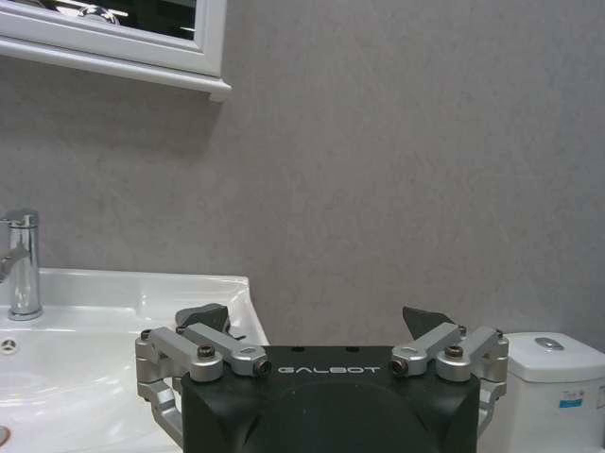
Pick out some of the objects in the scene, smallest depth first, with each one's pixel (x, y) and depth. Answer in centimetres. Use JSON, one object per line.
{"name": "chrome faucet", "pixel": [20, 266], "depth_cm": 62.2}
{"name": "white ceramic sink", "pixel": [68, 377], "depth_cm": 62.5}
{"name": "white toilet", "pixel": [554, 402], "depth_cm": 92.2}

